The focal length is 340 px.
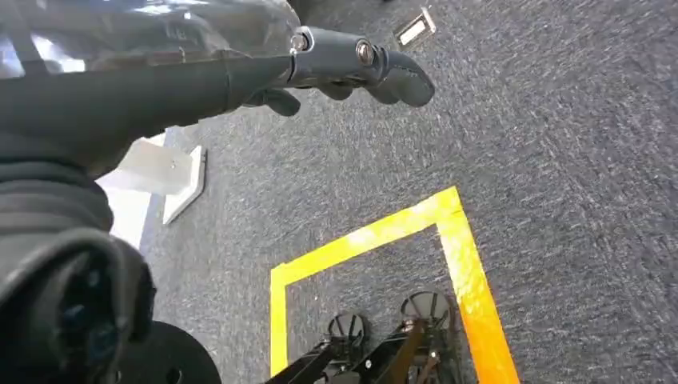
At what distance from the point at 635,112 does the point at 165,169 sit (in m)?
1.61

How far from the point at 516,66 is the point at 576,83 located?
115mm

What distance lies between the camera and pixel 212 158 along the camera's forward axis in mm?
1551

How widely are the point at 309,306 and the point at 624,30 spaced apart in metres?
0.83

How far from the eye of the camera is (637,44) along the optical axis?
51.9 cm

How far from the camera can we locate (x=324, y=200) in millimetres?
940

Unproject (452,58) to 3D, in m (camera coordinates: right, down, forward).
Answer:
(0.238, -0.298, 0.751)

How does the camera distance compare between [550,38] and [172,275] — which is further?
[172,275]

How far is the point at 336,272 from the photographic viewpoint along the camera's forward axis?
83.7cm

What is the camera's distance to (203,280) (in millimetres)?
1319

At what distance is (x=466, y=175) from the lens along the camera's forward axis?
2.163ft

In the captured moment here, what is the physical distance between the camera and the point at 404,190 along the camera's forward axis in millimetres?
758

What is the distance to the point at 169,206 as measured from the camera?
1.71 metres

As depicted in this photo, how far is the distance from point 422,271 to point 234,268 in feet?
2.42

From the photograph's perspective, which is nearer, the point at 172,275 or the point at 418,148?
the point at 418,148

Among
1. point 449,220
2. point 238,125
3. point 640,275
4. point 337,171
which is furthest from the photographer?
point 238,125

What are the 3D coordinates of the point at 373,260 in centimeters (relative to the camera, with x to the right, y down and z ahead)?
(6.5, 14.9, 76.9)

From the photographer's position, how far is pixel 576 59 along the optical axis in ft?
1.88

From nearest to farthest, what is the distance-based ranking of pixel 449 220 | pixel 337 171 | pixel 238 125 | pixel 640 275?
pixel 640 275, pixel 449 220, pixel 337 171, pixel 238 125

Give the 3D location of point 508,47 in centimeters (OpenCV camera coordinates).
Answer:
(32.1, -28.6, 66.4)

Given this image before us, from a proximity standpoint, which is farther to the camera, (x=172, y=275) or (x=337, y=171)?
(x=172, y=275)

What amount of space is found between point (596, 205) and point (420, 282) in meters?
0.33

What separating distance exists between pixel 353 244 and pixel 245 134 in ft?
2.61
